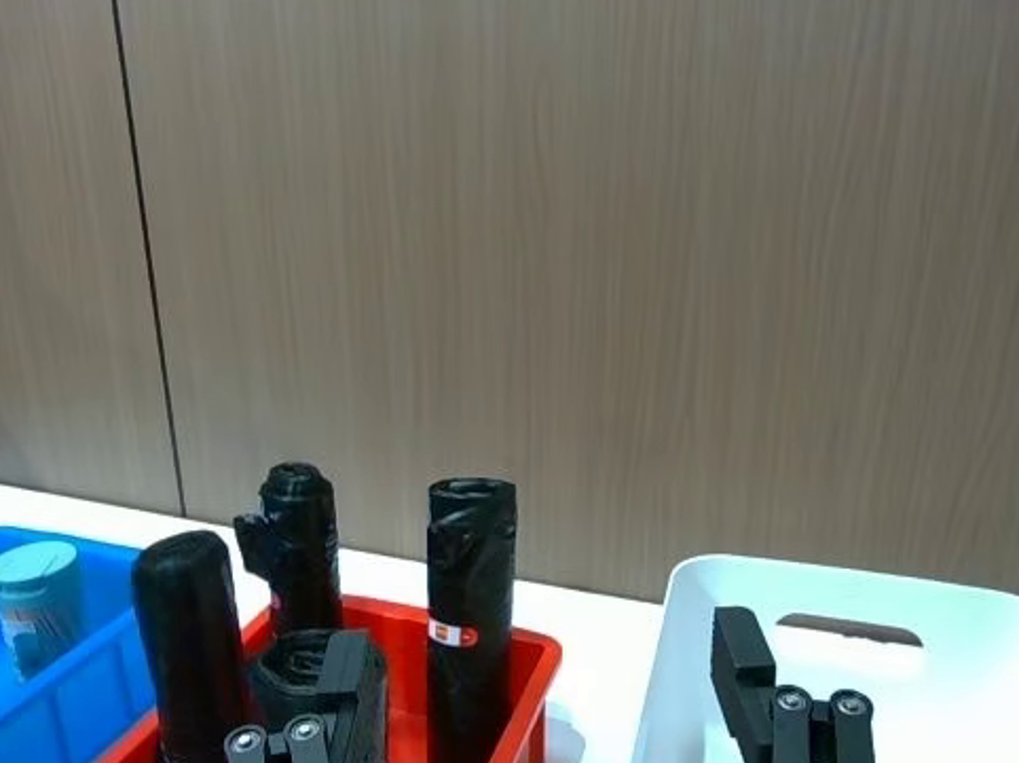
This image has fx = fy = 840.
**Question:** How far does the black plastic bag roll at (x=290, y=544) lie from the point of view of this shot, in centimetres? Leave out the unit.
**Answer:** 44.1

